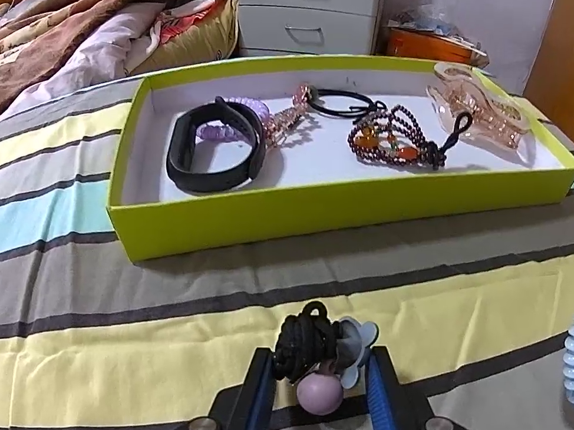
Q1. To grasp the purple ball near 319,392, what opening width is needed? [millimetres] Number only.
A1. 15

